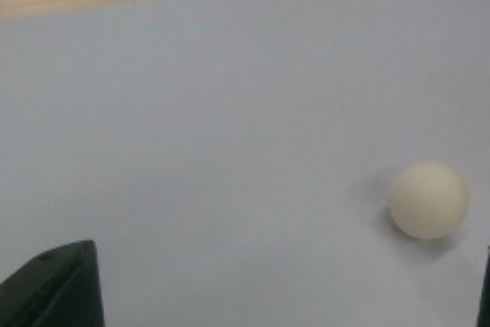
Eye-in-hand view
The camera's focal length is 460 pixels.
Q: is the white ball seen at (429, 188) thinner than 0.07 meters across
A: yes
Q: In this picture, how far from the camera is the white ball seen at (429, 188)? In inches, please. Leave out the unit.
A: 8.5
